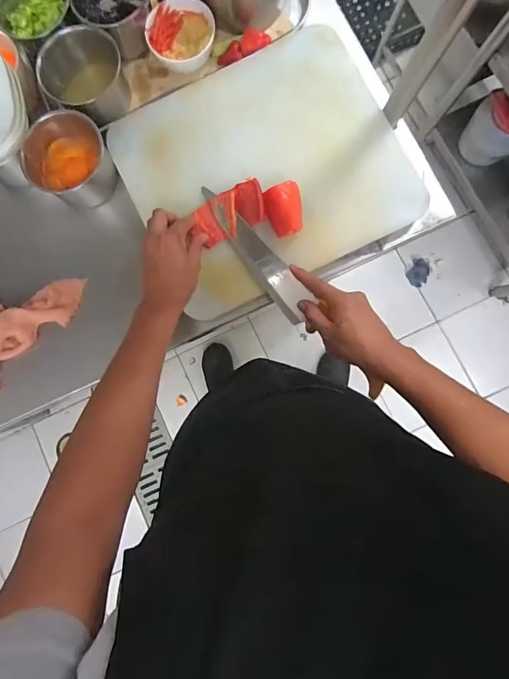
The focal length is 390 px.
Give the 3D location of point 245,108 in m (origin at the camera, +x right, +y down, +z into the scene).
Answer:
(-0.015, -0.352, 0.558)

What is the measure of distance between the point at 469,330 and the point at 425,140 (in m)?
0.69

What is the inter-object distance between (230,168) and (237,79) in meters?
0.14

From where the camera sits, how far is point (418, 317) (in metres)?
1.46

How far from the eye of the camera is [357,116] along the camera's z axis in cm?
55.5

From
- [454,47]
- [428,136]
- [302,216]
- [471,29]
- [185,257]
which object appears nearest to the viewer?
[185,257]

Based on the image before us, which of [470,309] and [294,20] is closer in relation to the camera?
[294,20]

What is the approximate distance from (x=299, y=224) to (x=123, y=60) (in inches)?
15.57

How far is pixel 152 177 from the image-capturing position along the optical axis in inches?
21.89

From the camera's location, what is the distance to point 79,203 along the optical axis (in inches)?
22.37

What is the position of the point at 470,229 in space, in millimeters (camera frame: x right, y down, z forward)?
(769, -403, 1420)

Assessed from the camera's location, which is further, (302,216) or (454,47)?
(454,47)

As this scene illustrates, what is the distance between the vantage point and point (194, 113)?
553mm

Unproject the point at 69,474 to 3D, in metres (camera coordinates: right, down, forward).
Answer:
(-0.174, 0.124, 0.369)

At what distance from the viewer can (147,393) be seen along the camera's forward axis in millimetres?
431

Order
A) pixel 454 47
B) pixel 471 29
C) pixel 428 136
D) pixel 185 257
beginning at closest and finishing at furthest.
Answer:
pixel 185 257 < pixel 471 29 < pixel 454 47 < pixel 428 136

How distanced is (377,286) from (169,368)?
0.84 meters

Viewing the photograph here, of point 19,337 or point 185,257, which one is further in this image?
point 19,337

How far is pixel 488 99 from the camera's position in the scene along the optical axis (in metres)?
1.05

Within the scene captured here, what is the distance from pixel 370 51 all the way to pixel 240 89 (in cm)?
120.1

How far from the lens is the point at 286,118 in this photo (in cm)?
55.4

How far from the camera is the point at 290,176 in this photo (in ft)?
1.82

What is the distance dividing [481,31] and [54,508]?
4.502ft
